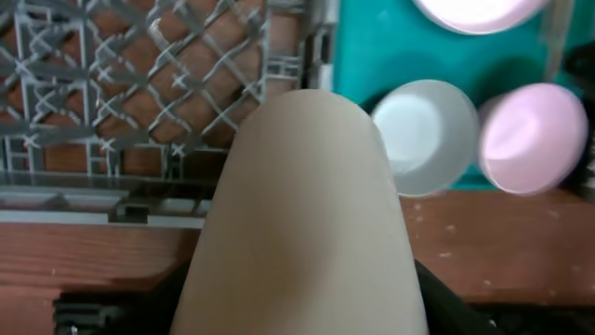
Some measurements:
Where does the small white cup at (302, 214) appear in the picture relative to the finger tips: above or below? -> Above.
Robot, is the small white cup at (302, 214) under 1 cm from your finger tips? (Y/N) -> N.
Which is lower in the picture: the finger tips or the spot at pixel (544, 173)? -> The finger tips.
